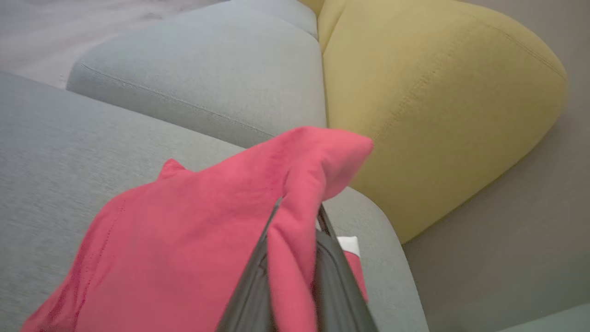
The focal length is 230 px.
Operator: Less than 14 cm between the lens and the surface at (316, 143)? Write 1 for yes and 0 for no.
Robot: 1
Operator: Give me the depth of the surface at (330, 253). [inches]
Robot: 2.8 in.
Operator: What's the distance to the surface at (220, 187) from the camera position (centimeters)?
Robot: 11.3 cm.
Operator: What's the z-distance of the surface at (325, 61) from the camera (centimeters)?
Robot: 108.8 cm.
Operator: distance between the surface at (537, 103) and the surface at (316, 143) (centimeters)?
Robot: 45.5 cm.
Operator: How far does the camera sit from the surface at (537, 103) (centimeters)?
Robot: 34.2 cm.
